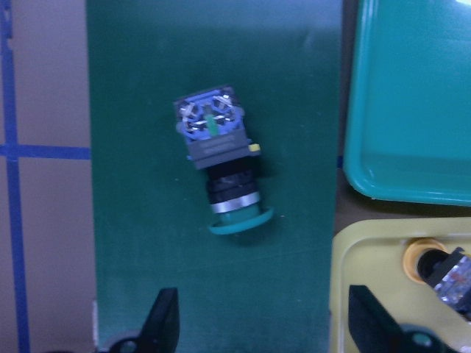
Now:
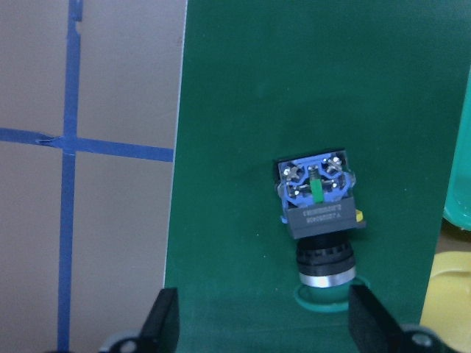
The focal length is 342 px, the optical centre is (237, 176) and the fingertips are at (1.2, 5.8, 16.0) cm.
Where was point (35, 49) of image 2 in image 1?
out of view
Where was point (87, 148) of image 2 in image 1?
[28, 154]
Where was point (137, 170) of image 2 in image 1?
[73, 170]
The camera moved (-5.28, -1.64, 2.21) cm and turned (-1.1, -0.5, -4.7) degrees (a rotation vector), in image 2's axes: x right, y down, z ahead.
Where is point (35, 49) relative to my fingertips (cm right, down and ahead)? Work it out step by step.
In image 1: out of view, so can't triangulate
Estimated depth ≈ 24.7 cm
Right of the camera = (x − centre x) × depth / focal length = (35 − 237) × 24.7 / 342 = -14.6 cm
Down from the camera = (y − centre y) × depth / focal length = (49 − 176) × 24.7 / 342 = -9.2 cm
From the fingertips = (right, down, depth) − fingertips = (-14.6, -9.2, 24.7) − (1.2, 5.8, 16.0) = (-15.8, -15.0, 8.7) cm
Between the fingers? no
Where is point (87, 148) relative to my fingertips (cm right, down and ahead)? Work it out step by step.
In image 1: (28, 154)
Lens distortion: small
Corrected for the turn = (28, 154) rotated by (1.1, 0.5, 4.7) degrees = (34, 131)
Shift in x = 34 − 87 = -53 px
Pixels from centre = 34 − 237 = -203 px
Depth = (focal length × move right − pixels from centre × move ahead) / shift = (342 × (-5.28) − (-203) × 2.21) / (-53) = (-1805.76 − (-448.63)) / (-53) = -1357.13 / (-53) = 25.6 cm
Right of the camera = (x − centre x) × depth / focal length = (87 − 237) × 25.6 / 342 = -11.2 cm
Down from the camera = (y − centre y) × depth / focal length = (148 − 176) × 25.6 / 342 = -2.1 cm
From the fingertips = (right, down, depth) − fingertips = (-11.2, -2.1, 25.6) − (1.2, 5.8, 16.0) = (-12.4, -7.9, 9.6) cm
Between the fingers? no
